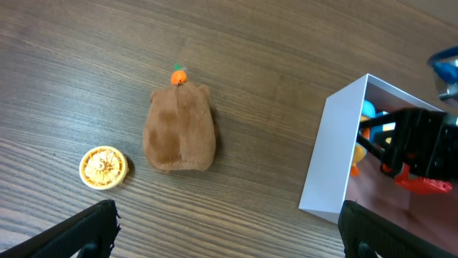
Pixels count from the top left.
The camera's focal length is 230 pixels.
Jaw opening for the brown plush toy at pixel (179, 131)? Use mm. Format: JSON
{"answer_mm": 76}

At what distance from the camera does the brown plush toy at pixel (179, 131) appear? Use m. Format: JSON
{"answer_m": 0.248}

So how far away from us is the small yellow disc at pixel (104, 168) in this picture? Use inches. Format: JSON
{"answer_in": 10.6}

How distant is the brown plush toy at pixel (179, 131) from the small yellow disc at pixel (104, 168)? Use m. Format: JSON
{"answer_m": 0.106}

